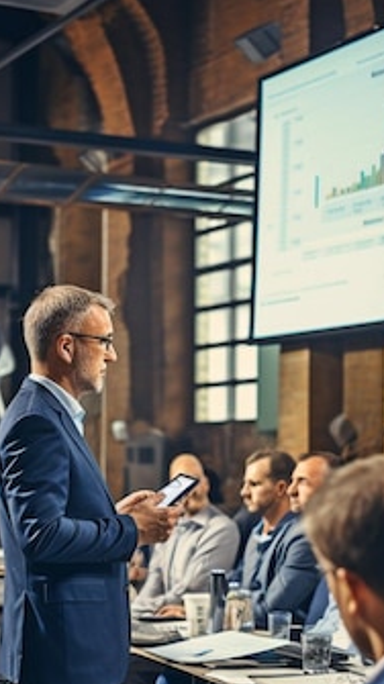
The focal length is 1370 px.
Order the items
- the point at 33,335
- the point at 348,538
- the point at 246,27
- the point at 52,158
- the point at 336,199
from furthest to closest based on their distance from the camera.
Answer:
the point at 52,158 > the point at 246,27 > the point at 336,199 > the point at 33,335 > the point at 348,538

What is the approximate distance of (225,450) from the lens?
11007 millimetres

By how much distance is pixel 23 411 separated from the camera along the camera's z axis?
298 centimetres

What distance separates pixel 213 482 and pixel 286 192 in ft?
5.13

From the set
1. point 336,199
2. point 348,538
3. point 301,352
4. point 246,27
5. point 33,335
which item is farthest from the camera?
point 246,27

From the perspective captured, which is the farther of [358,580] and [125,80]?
[125,80]

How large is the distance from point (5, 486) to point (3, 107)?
37.9ft

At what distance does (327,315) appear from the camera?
5239 millimetres

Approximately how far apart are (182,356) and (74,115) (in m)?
2.85

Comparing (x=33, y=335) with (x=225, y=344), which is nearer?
(x=33, y=335)

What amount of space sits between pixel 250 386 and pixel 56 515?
318 inches

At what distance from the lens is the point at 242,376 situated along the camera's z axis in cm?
1106

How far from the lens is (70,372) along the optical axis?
10.2 ft

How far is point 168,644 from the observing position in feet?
12.8

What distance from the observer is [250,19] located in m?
10.7

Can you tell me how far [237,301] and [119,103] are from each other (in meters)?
2.19

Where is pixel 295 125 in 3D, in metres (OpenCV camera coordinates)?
(0.40, -0.85, 5.45)

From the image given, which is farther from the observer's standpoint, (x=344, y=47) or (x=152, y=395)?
(x=152, y=395)

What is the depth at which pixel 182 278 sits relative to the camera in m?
11.8

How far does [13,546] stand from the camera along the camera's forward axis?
301 cm

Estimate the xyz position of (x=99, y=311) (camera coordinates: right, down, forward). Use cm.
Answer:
(-21, -7, 313)

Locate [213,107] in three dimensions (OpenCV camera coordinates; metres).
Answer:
(0.17, -1.90, 11.23)

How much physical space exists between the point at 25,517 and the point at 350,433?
19.0 ft
